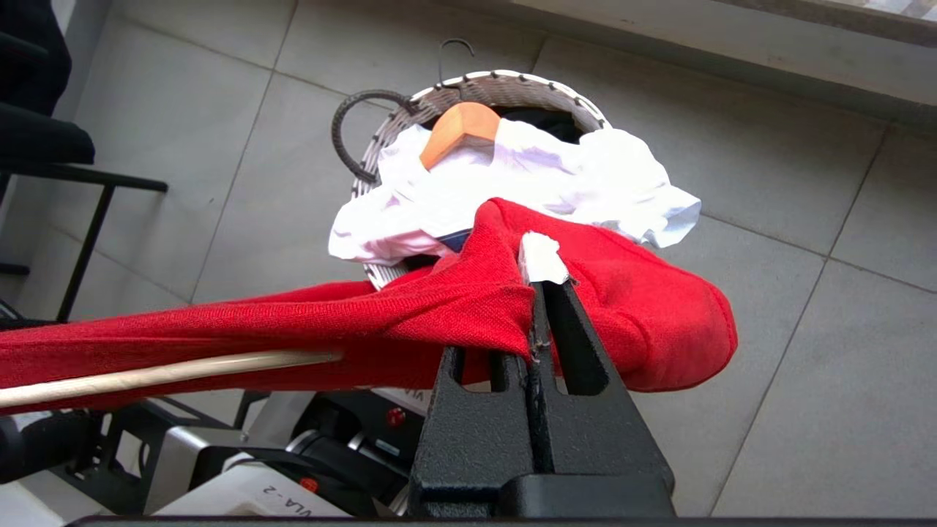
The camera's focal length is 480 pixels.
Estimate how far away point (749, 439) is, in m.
0.810
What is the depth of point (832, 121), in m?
0.795
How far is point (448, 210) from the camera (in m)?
0.622
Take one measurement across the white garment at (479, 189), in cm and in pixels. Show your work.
Real span: about 40.7 cm
Edge pixels: (357, 197), (667, 177)
Span in the image = sqrt((667 - 357)^2 + (197 - 177)^2) = 311 px
